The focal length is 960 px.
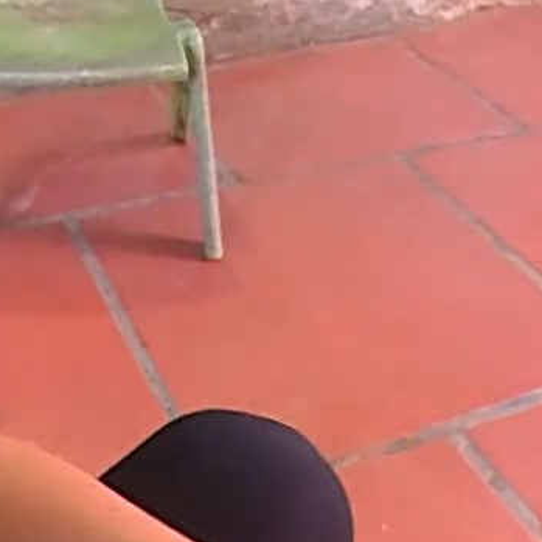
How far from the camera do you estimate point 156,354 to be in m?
1.061

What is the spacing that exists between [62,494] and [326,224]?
3.120ft

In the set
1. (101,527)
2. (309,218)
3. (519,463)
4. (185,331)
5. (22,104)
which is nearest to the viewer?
(101,527)

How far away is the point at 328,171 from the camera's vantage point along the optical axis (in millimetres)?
1432

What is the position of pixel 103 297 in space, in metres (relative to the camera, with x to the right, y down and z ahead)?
(-0.195, 0.030, 1.111)

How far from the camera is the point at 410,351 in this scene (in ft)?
3.428

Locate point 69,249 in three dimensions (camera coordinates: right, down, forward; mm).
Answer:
(-248, -27, 1169)

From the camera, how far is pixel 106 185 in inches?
51.37

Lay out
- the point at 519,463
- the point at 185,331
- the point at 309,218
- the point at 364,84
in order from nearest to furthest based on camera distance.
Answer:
the point at 519,463 < the point at 185,331 < the point at 309,218 < the point at 364,84

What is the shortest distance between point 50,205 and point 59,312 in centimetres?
24.0

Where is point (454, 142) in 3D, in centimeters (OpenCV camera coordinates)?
(29.1, -20.5, 151.6)

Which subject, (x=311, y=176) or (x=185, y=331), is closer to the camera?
(x=185, y=331)

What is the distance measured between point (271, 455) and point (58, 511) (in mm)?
118

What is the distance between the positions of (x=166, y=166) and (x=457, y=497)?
0.644 metres

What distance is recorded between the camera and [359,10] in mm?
1696

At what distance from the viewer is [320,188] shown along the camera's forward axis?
1.378 meters

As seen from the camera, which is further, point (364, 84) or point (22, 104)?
point (364, 84)

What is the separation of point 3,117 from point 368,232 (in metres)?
0.593

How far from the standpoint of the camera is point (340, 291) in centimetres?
115.5

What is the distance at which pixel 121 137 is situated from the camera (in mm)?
1445

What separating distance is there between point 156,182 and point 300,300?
298mm

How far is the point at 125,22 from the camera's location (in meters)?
1.146

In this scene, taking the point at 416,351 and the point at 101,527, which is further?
the point at 416,351
